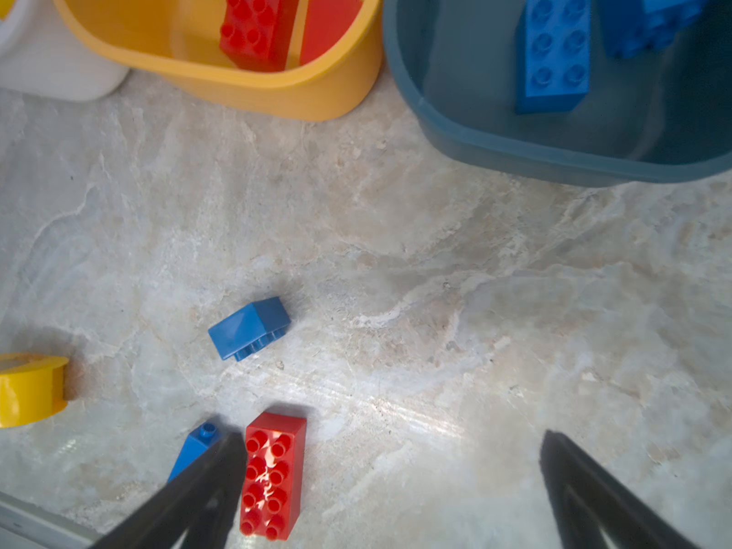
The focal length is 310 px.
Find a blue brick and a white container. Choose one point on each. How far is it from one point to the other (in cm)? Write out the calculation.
Blue brick: at (259, 323), depth ≈ 17.4 cm
White container: at (34, 58), depth ≈ 16.3 cm
Difference in the image plane ≈ 17.7 cm
Depth difference = 17.4 − 16.3 = 1.1 cm
Straight-line distance = √(difference in the image plane² + depth difference²) = √(17.7² + 1.1²) = 17.7 cm
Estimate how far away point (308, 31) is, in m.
0.177
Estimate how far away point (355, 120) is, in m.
0.195
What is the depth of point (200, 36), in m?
0.200
